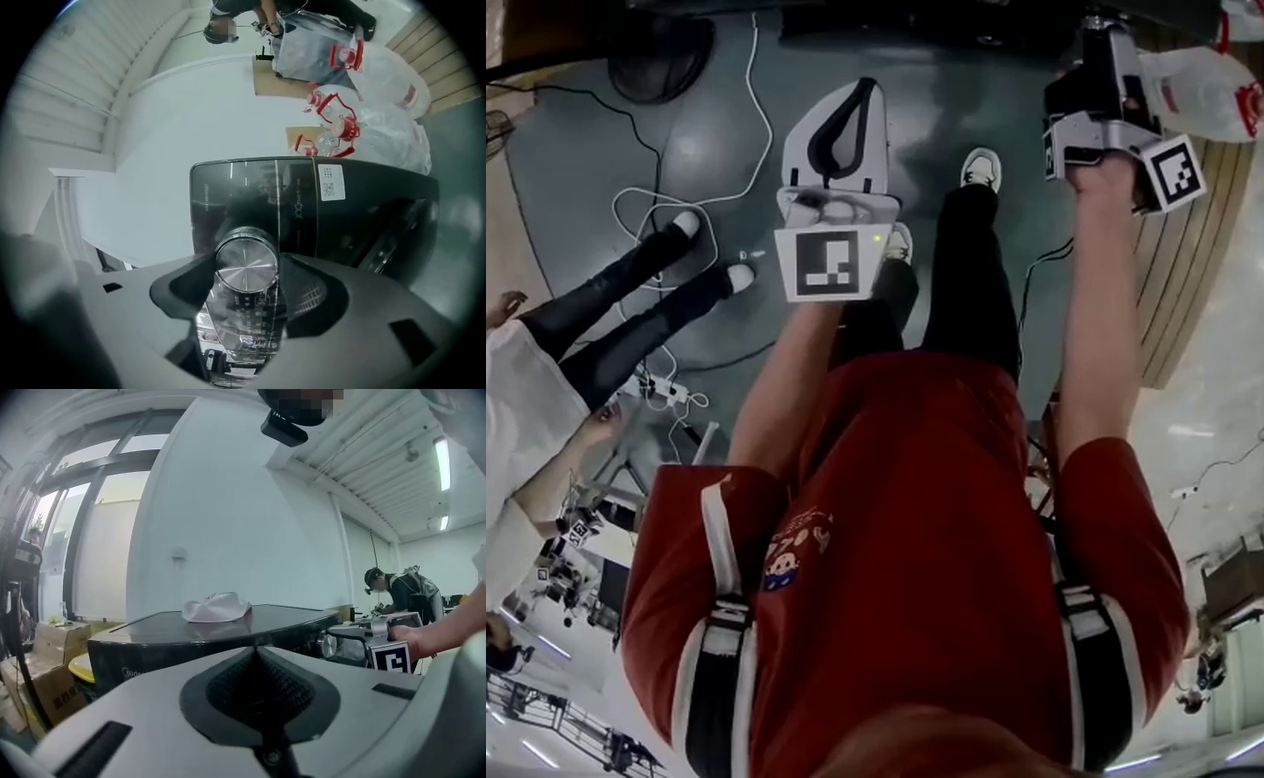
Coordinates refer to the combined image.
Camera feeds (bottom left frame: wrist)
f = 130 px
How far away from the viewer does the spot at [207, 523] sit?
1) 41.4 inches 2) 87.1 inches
1)
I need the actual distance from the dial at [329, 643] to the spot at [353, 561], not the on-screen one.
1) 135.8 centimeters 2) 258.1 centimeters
2)
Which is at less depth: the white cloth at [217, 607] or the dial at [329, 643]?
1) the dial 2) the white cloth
1)
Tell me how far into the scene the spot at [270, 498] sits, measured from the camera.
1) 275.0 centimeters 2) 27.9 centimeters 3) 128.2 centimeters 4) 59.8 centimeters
3)
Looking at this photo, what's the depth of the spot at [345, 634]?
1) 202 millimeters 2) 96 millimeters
1)
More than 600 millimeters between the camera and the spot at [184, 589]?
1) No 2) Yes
2)
